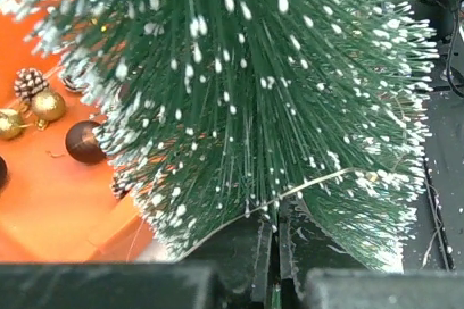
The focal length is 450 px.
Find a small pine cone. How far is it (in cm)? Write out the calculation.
Pixel: (31, 82)
Opposite edges: (15, 92), (41, 74)
Size in the image = sqrt((41 - 15)**2 + (92 - 74)**2) = 32 px
True size ~ 3.9 cm
Distance from the camera = focal length * true size / size in the image = 450 * 3.9 / 32 = 54.8 cm
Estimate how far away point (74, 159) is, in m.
0.522
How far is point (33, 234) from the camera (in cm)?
46.5
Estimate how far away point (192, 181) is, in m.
0.106
